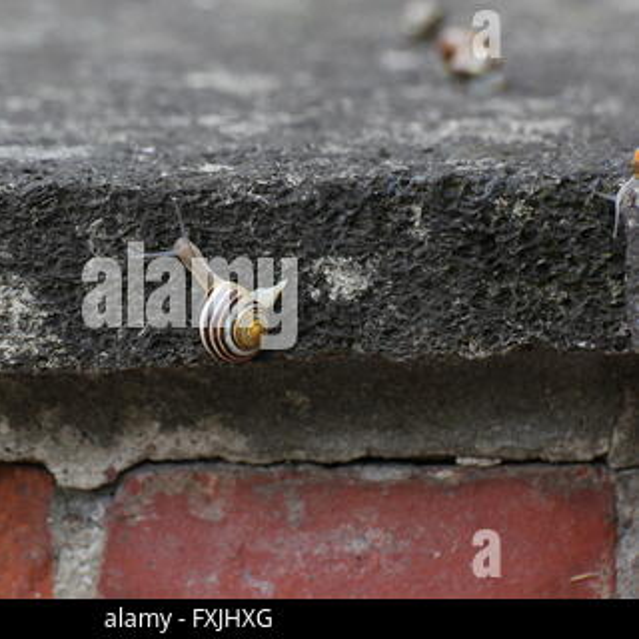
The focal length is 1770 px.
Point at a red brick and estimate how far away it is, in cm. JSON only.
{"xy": [360, 532], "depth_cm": 36.2}
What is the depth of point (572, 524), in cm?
36.0
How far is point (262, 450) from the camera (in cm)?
35.8
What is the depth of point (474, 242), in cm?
32.3
